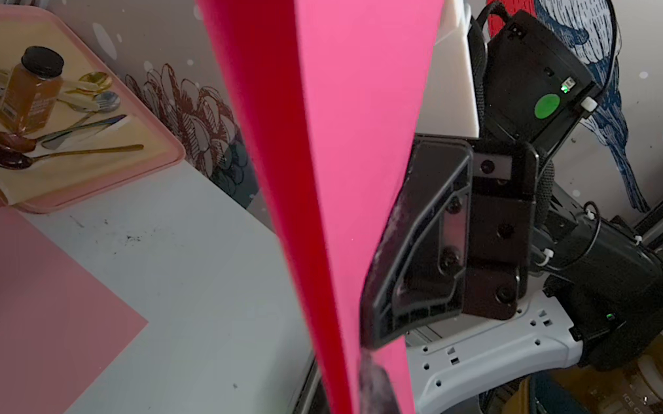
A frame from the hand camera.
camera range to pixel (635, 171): 62.5 cm.
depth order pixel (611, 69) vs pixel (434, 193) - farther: Pixel (611, 69).
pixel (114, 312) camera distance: 53.0 cm.
